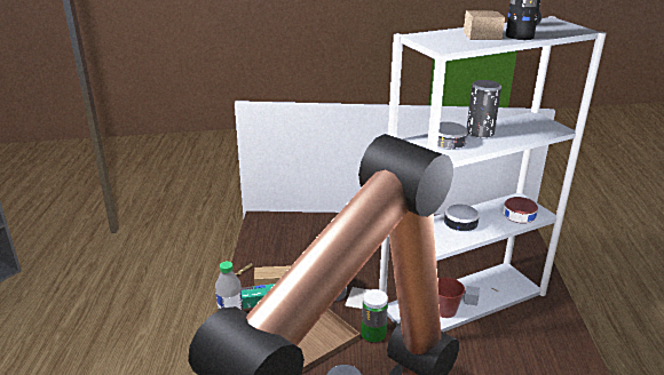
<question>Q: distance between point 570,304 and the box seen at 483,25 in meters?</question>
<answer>Somewhere around 0.84 m.</answer>
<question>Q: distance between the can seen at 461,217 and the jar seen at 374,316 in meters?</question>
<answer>Somewhere around 0.32 m.</answer>
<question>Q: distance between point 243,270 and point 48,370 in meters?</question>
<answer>Somewhere around 1.33 m.</answer>
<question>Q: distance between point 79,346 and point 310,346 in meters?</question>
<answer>Somewhere around 1.62 m.</answer>
